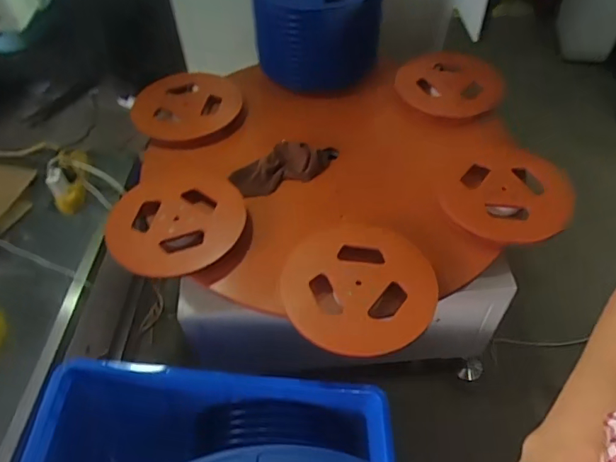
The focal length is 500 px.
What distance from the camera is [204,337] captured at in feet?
3.526

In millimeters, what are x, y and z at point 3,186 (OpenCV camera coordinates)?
(-688, -101, 1120)

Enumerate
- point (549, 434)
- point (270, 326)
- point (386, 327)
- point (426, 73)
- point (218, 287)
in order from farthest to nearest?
point (426, 73), point (270, 326), point (218, 287), point (386, 327), point (549, 434)

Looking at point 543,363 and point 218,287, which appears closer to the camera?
point 218,287

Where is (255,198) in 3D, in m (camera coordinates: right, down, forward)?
(-0.110, -0.069, 1.047)

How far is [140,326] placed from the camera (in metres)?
1.369

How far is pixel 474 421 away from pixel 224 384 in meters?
0.709

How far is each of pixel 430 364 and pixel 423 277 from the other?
1.468 feet

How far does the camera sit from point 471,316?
106.0 centimetres

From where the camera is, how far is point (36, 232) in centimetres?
108.3

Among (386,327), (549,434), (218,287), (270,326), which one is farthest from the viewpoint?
(270,326)

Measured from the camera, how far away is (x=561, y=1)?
6.642 ft

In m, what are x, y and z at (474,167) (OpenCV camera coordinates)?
(0.343, -0.131, 1.025)

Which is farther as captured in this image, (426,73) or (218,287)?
(426,73)

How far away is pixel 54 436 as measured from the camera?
80.1cm

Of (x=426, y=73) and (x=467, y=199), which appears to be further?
(x=426, y=73)

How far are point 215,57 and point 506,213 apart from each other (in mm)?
977

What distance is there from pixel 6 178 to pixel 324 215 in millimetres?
727

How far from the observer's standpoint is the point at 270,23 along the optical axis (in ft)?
3.685

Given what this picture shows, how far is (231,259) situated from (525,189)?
0.597 m

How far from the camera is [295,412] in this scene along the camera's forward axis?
91.0 centimetres

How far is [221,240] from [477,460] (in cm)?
84.8

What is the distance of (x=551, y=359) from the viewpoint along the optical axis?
1.275 m
